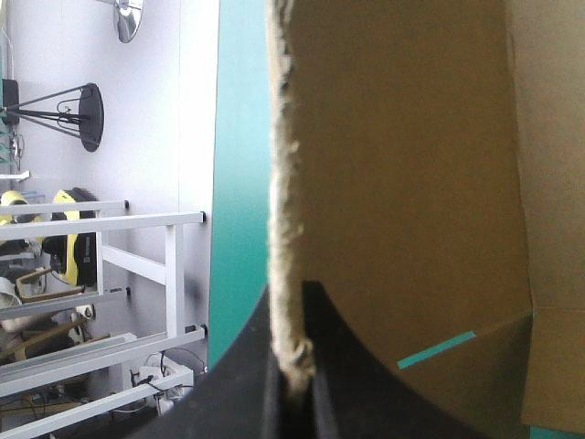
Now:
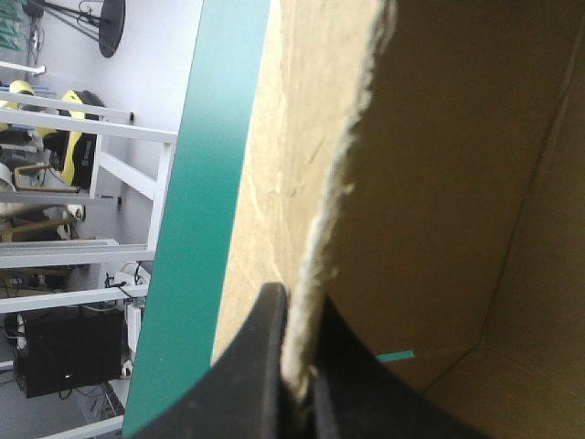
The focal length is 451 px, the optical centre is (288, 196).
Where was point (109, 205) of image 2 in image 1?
[118, 298]
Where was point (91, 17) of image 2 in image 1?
[70, 116]
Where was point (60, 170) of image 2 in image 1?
[63, 272]
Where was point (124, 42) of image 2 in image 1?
[107, 134]
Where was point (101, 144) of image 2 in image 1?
[101, 239]
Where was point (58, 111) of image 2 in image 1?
[53, 214]
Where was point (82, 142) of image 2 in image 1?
[81, 239]
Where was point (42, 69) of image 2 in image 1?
[26, 174]
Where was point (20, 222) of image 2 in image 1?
[30, 334]
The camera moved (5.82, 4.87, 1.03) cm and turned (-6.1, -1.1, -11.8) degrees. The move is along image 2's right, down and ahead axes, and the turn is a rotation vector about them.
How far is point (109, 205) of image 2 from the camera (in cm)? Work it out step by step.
In image 1: (118, 298)
Lens distortion: small
With the camera's turn undone = (118, 298) rotated by (6.1, 1.1, 11.8) degrees = (118, 213)
Parallax in x = 118 - 109 = 9 px, too small to triangulate
Estimated depth ~ 288.3 cm
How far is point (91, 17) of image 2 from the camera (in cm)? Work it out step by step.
In image 1: (70, 116)
Lens distortion: small
With the camera's turn undone = (70, 116) rotated by (6.1, 1.1, 11.8) degrees = (100, 23)
Parallax in x = 100 - 91 = 9 px, too small to triangulate
Estimated depth ~ 319.2 cm
